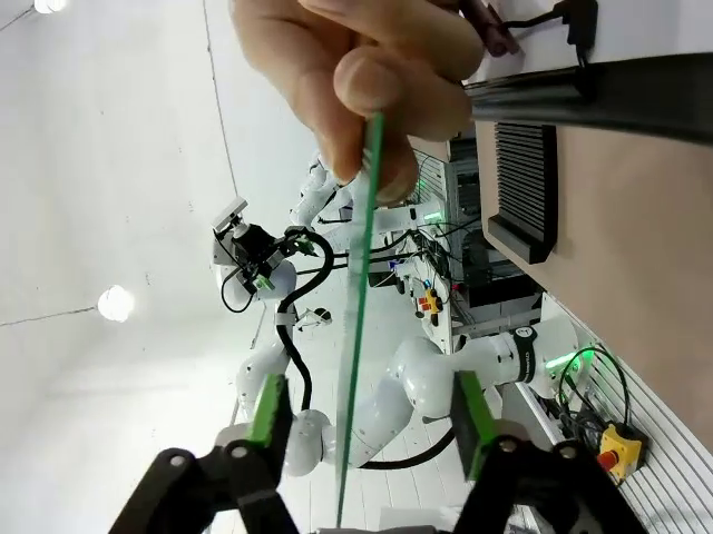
Where along the depth axis is pixel (x=697, y=312), counting from the camera?
Options: 2 ft | 1 ft
-> 1 ft
Tell which is farther away: pixel (x=670, y=475) or pixel (x=207, y=199).
Options: pixel (x=670, y=475) | pixel (x=207, y=199)
-> pixel (x=207, y=199)
Looking at this photo, what's the depth of pixel (x=47, y=334)?
Options: 31 ft | 14 ft
-> 14 ft
please estimate depth for pixel (x=259, y=218)
Options: 8 ft | 16 ft
-> 16 ft
Depth estimate for pixel (x=263, y=88), please.
Options: 7 ft | 14 ft
-> 14 ft
the depth at pixel (x=147, y=436)?
Options: 3 ft | 11 ft | 5 ft
-> 11 ft
Judging from the image, how far is pixel (x=697, y=312) from pixel (x=47, y=334)?
Options: 20 ft | 9 ft
-> 20 ft
